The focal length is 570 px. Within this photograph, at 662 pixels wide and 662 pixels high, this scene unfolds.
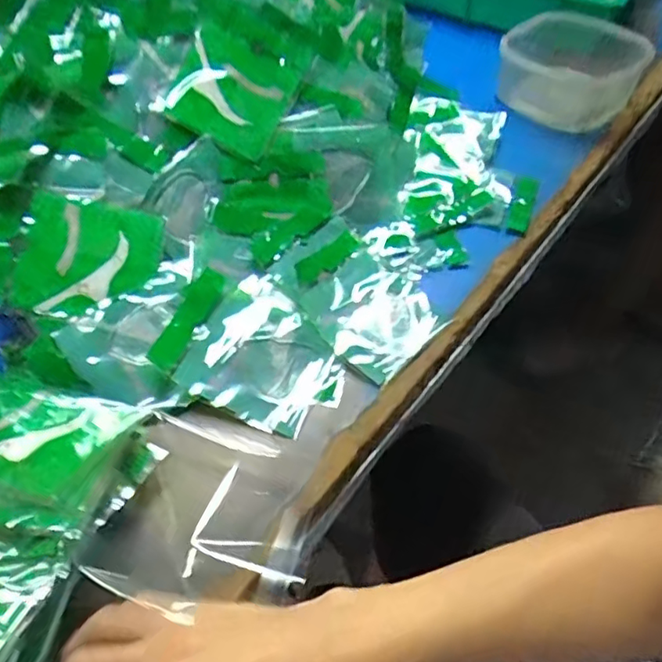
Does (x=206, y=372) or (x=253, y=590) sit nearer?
(x=253, y=590)

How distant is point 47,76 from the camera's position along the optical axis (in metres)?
0.49

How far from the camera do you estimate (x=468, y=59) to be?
73.7cm

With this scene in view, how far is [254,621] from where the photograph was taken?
1.016ft

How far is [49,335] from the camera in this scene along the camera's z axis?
436 millimetres

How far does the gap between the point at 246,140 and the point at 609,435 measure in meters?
1.05

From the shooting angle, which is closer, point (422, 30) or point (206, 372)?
point (206, 372)

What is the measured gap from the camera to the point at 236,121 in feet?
1.78

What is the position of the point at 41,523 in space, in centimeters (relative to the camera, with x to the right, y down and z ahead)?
(-16.1, 10.7, 31.6)

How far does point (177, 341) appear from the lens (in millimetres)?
463

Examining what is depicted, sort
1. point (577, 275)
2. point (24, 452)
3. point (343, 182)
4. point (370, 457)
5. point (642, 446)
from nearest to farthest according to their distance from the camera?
1. point (24, 452)
2. point (370, 457)
3. point (343, 182)
4. point (642, 446)
5. point (577, 275)

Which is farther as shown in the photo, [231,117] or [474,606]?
[231,117]

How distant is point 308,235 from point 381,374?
158 millimetres

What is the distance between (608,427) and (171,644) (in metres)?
1.16

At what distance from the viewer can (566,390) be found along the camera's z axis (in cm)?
143.5

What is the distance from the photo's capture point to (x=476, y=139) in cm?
65.3

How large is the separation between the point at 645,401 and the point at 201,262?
4.144 ft

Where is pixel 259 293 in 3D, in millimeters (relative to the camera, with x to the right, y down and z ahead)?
(-63, -34, 503)

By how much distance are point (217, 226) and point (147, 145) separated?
95 mm

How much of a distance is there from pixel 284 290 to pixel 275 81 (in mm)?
214

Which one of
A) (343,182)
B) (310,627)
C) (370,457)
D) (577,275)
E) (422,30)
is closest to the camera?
(310,627)

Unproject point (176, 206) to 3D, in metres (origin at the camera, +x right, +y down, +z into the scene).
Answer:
(-0.137, -0.110, 0.505)

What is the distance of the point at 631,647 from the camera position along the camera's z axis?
316 millimetres
